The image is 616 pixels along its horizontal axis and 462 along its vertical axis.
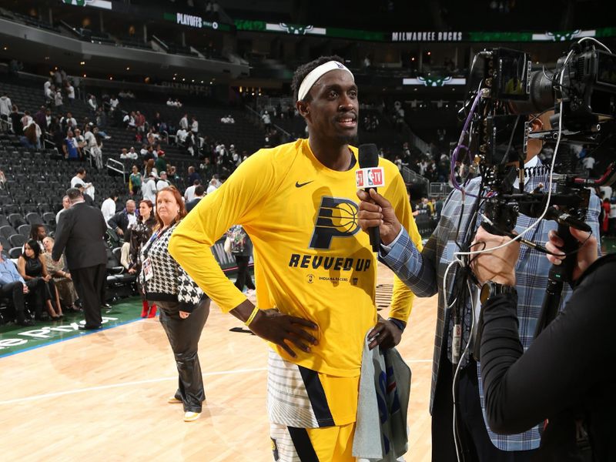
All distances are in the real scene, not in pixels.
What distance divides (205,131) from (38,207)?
13.9 metres

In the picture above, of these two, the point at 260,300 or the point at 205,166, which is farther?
the point at 205,166

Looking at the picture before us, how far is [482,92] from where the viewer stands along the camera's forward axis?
1527 millimetres

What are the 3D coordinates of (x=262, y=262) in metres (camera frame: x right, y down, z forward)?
(-0.16, 0.12, 2.18)

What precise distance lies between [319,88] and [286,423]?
1178mm

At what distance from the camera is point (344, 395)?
2.07 meters

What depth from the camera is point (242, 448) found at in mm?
4004

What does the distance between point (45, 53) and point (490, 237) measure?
25.6 meters

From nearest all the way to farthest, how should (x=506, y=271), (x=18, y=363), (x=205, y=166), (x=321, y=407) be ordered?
(x=506, y=271), (x=321, y=407), (x=18, y=363), (x=205, y=166)

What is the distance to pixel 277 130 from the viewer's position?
89.5ft

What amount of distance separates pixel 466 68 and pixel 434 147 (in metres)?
6.55

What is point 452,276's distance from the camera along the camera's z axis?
6.05 ft

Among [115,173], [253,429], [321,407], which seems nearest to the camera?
[321,407]

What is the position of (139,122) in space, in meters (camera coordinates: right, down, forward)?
(-5.74, -3.69, 20.53)

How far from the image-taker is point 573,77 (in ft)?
4.32

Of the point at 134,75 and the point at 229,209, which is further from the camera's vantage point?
the point at 134,75

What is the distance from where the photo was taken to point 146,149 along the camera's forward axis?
1708 centimetres

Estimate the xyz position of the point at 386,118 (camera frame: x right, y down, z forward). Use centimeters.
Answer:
(415, -595, 3194)

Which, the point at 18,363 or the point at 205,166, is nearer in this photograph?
the point at 18,363

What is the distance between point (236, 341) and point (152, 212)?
283cm

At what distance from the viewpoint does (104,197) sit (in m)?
13.9

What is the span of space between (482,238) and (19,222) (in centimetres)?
1040

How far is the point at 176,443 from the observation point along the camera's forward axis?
410 centimetres
